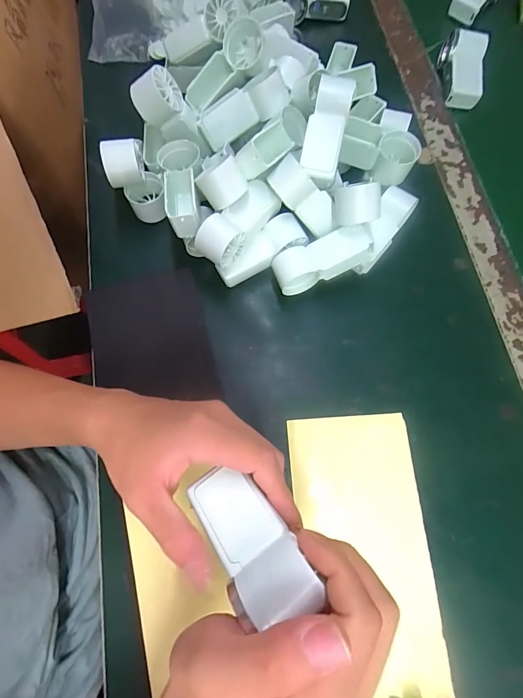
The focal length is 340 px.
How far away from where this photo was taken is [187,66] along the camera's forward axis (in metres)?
0.401

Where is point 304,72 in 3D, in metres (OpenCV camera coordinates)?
(0.045, -0.292, 0.363)

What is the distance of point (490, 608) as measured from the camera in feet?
0.915

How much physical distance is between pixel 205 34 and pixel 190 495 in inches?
17.80

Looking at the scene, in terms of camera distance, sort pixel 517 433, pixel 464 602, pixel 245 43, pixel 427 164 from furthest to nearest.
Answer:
pixel 427 164 > pixel 245 43 > pixel 517 433 > pixel 464 602

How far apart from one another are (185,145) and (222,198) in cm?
7.9

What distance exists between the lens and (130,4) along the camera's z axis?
0.416m

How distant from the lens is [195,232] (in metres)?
0.316

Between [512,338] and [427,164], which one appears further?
[427,164]

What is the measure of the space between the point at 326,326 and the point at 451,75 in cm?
36.9

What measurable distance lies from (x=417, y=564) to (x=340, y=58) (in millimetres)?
556

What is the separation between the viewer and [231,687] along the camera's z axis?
137 mm

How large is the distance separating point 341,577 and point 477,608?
208 mm

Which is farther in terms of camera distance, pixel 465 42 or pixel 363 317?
pixel 465 42

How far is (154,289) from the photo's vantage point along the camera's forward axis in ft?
1.175

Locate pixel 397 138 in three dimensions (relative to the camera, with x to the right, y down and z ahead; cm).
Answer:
(13.6, -21.0, 34.4)

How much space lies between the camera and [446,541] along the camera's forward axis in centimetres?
29.3

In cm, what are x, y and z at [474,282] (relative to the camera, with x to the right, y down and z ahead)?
(22.4, -7.0, 36.3)

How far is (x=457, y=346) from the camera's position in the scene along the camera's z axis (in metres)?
0.343

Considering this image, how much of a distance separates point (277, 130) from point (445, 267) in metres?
0.222

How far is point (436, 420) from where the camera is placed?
322mm

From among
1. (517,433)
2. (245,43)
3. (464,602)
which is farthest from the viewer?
(245,43)

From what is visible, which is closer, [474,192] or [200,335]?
[200,335]
